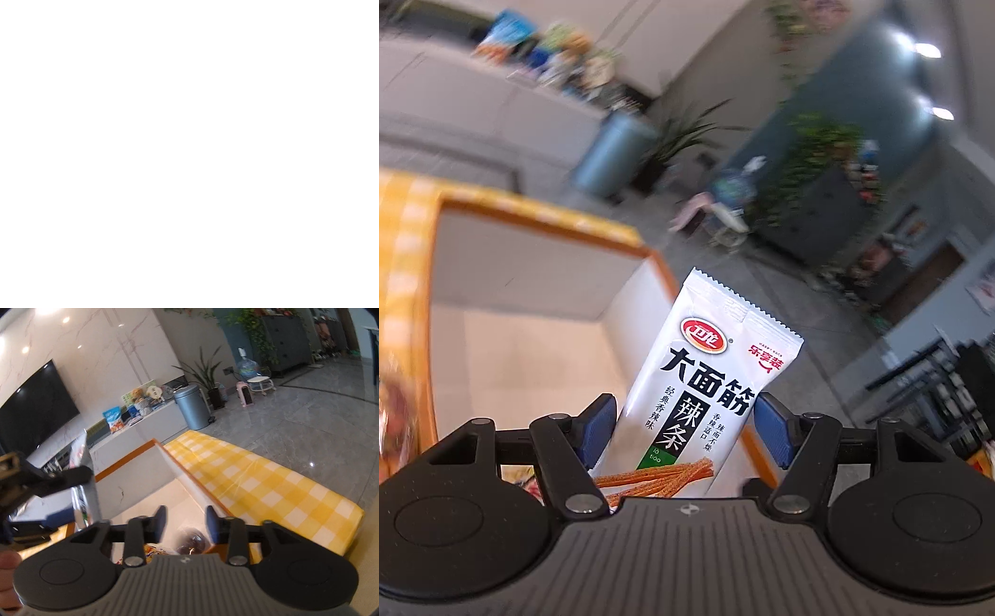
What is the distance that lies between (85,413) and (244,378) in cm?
182.7

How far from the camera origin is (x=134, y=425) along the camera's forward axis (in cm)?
152.7

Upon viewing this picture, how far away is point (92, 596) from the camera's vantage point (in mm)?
37

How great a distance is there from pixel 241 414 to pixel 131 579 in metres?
1.62

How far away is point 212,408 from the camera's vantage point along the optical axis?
186.5cm

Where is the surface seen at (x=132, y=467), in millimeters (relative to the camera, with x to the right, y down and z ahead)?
(-110, 0, 348)

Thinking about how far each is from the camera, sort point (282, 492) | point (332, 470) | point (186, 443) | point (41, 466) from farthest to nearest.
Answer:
point (41, 466)
point (332, 470)
point (186, 443)
point (282, 492)

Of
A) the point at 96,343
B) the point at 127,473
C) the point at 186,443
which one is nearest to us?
the point at 127,473

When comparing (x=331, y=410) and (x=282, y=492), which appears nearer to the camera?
(x=282, y=492)

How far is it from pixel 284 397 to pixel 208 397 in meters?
0.84

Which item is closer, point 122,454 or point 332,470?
point 332,470

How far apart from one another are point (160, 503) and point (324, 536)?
11.81 inches

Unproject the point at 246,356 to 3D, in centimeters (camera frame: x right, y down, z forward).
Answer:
(73.2, -137.9, 181.9)

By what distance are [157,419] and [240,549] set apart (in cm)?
162.5

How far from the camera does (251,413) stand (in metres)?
1.43

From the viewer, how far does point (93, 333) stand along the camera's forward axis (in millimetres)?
1196

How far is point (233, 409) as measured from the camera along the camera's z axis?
1650 mm

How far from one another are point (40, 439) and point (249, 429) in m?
1.92

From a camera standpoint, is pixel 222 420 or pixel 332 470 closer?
pixel 332 470

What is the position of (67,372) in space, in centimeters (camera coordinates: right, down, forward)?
(-117.1, -91.7, 125.5)

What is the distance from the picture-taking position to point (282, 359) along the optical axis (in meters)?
1.85

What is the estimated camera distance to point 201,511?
0.29m

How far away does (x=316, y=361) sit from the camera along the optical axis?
218.1 cm
